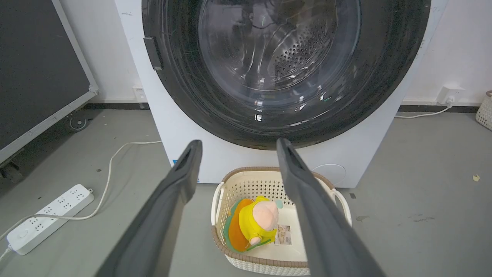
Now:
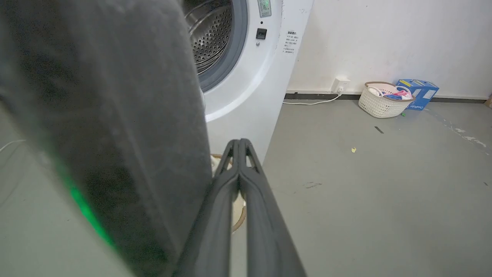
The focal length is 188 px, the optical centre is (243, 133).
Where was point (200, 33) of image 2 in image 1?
[288, 44]
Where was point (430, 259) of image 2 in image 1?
out of view
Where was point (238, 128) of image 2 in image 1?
[335, 144]
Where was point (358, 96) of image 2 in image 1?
[475, 108]
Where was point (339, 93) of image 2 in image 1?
[448, 104]
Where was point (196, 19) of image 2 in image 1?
[285, 32]
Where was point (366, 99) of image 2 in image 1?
[488, 112]
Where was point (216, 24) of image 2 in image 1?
[305, 33]
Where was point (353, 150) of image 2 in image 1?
[476, 178]
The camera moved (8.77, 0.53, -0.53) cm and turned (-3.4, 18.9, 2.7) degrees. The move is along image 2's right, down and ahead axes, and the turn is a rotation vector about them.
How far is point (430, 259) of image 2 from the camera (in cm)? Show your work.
Match in image 1: out of view, so can't triangulate
Estimated depth ≈ 54.0 cm
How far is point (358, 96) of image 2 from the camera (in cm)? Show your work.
Match in image 1: (475, 108)
Lens distortion: too large to triangulate
Estimated depth ≈ 130.7 cm
